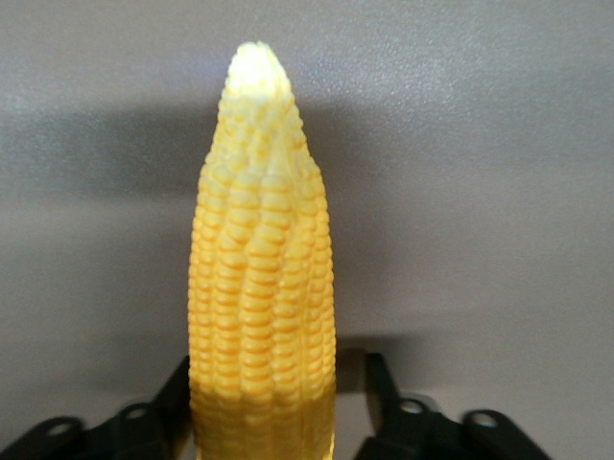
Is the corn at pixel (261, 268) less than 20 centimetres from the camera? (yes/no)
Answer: Yes.
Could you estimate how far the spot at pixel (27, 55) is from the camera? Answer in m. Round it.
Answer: 0.12 metres.
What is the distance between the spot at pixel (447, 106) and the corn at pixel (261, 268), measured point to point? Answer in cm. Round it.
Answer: ~8 centimetres
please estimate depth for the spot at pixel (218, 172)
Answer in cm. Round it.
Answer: Approximately 10 centimetres.
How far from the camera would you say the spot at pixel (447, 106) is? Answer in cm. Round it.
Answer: Its depth is about 12 centimetres.
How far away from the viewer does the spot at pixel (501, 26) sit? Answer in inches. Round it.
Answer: Maybe 5 inches.
